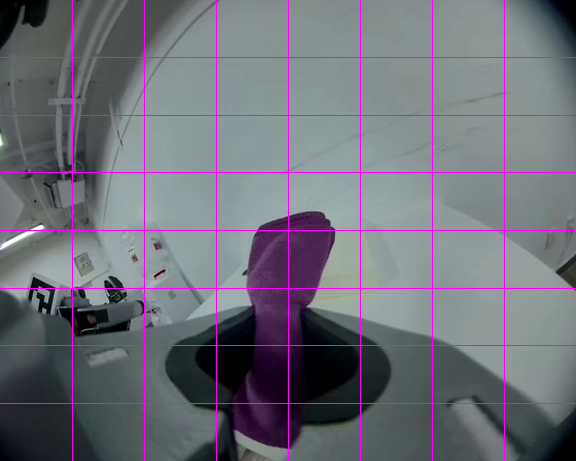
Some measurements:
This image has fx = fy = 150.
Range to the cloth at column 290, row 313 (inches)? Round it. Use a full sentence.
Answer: Relative to the camera, the cloth at column 290, row 313 sits at a depth of 4 inches.
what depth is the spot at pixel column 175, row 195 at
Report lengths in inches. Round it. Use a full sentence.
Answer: By my estimate, the spot at pixel column 175, row 195 is 32 inches from the camera.
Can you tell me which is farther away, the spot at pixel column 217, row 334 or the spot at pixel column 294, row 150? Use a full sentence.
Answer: Ranking the spot at pixel column 217, row 334 and the spot at pixel column 294, row 150 by depth, the farther comes out as the spot at pixel column 294, row 150.
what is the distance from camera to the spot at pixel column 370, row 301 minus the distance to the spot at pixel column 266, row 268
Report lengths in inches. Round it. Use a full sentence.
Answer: Relative to the camera, the spot at pixel column 370, row 301 is deeper than the spot at pixel column 266, row 268 by 6 inches.
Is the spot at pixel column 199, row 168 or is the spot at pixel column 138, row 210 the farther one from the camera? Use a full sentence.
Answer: Depth comparison of the spot at pixel column 199, row 168 and the spot at pixel column 138, row 210: the farther is the spot at pixel column 138, row 210.
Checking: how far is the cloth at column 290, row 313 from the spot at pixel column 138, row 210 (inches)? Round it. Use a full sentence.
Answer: Between the cloth at column 290, row 313 and the spot at pixel column 138, row 210, the distance is 67 inches.
